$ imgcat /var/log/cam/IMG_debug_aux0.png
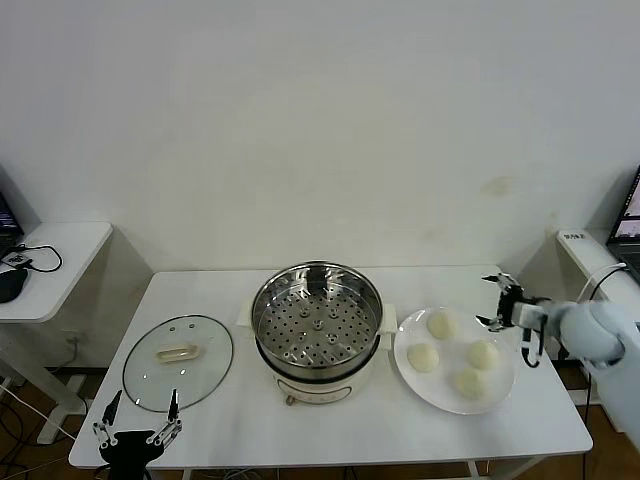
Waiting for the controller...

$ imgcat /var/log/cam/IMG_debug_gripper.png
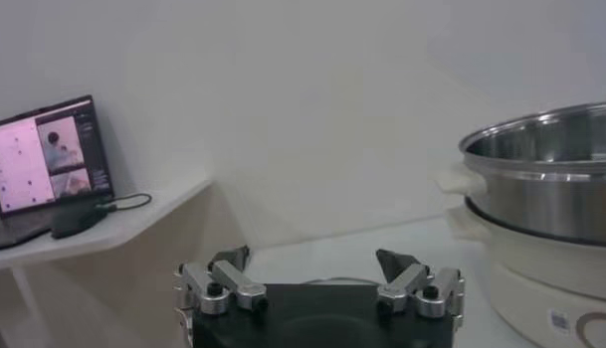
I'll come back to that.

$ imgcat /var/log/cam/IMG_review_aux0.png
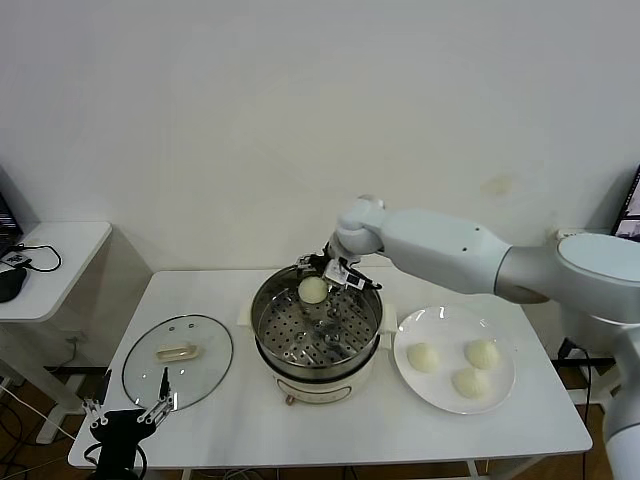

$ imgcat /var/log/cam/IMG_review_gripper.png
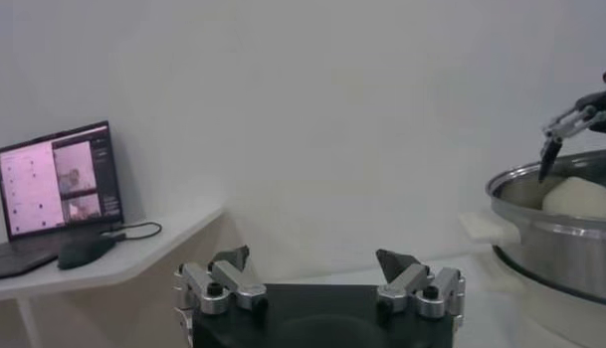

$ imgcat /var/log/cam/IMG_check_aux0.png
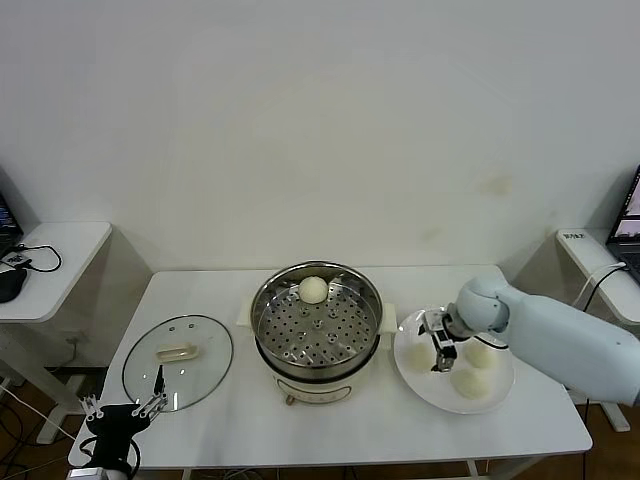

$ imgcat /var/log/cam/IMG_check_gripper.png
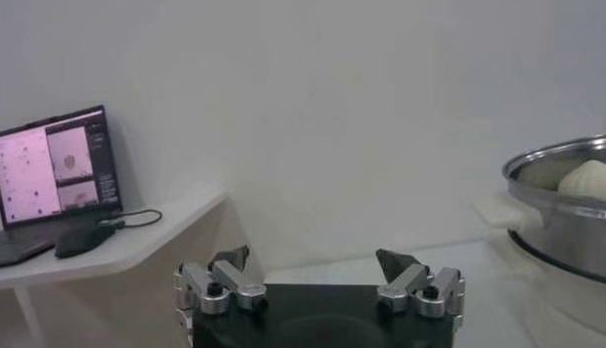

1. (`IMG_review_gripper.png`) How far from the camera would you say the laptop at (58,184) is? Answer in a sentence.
The laptop at (58,184) lies at roughly 80.8 cm from the camera.
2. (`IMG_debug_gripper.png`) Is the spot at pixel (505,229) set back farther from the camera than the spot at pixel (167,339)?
no
